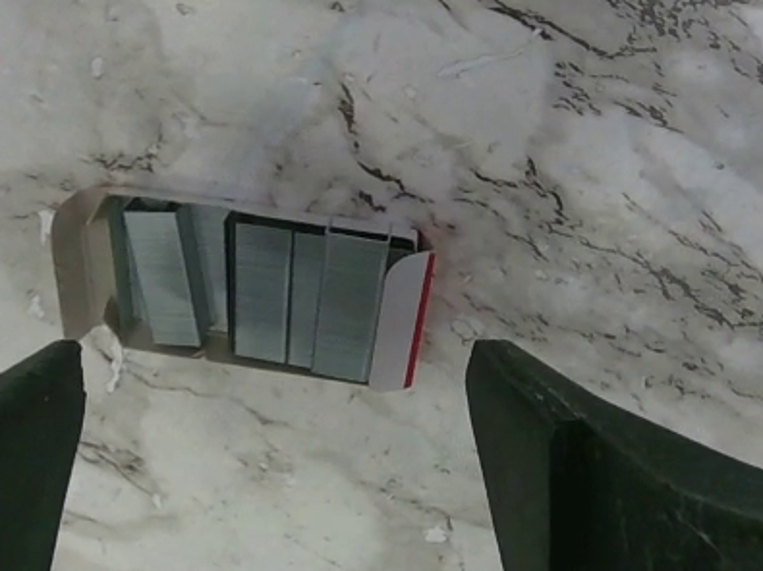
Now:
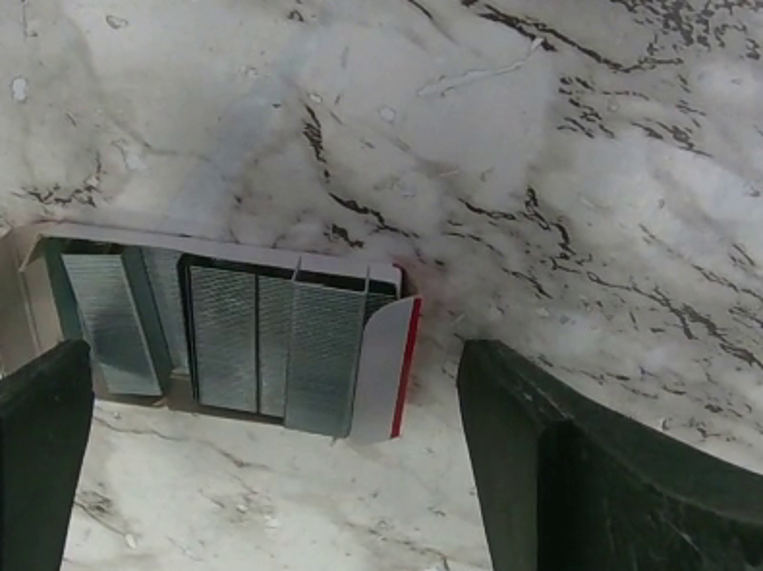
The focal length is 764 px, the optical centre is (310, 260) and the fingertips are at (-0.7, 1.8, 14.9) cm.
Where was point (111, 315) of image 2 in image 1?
[162, 269]
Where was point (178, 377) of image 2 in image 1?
[215, 333]
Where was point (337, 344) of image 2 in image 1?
[360, 296]
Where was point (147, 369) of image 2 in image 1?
[189, 322]
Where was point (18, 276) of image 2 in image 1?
[82, 233]
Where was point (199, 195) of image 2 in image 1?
[245, 163]
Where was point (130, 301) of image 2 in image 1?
[180, 256]
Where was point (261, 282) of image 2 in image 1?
[297, 237]
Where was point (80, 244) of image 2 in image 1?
[140, 201]
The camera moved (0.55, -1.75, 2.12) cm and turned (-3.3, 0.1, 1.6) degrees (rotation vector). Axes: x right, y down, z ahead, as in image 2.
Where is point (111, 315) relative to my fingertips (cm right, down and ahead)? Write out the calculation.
In image 1: (162, 269)
Lens distortion: small
With the camera's turn undone = (162, 269) rotated by (3.3, -0.1, -1.6) degrees = (160, 229)
Shift in y = 229 − 315 = -86 px
Pixels from centre = 229 − 260 = -31 px
Depth = (focal length × move down − pixels from centre × move ahead) ÷ shift = (764 × (-1.75) − (-31) × 2.12) ÷ (-86) = (-1337 − (-65.72)) ÷ (-86) = -1271.28 ÷ (-86) = 14.8 cm
Right of the camera = (x − centre x) × depth ÷ focal length = (111 − 310) × 14.8 ÷ 764 = -3.9 cm
Down from the camera = (y − centre y) × depth ÷ focal length = (315 − 260) × 14.8 ÷ 764 = 1.1 cm
Offset = (right, down, depth) − fingertips = (-3.9, 1.1, 14.8) − (-0.7, 1.8, 14.9) = (-3.2, -0.7, -0.1) cm
Would closing now pinch that exact spot? maybe
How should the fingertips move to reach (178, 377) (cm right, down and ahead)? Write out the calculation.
In image 1: (215, 333)
Lens distortion: small
With the camera's turn undone = (215, 333) rotated by (3.3, -0.1, -1.6) degrees = (215, 291)
Shift in y = 291 − 377 = -86 px
Pixels from centre = 291 − 260 = 31 px
Depth = (focal length × move down − pixels from centre × move ahead) ÷ shift = (764 × (-1.75) − 31 × 2.12) ÷ (-86) = (-1337 − 65.72) ÷ (-86) = -1402.72 ÷ (-86) = 16.3 cm
Right of the camera = (x − centre x) × depth ÷ focal length = (178 − 310) × 16.3 ÷ 764 = -2.8 cm
Down from the camera = (y − centre y) × depth ÷ focal length = (377 − 260) × 16.3 ÷ 764 = 2.5 cm
Offset = (right, down, depth) − fingertips = (-2.8, 2.5, 16.3) − (-0.7, 1.8, 14.9) = (-2.1, 0.7, 1.4) cm
Would closing now pinch that exact spot? maybe
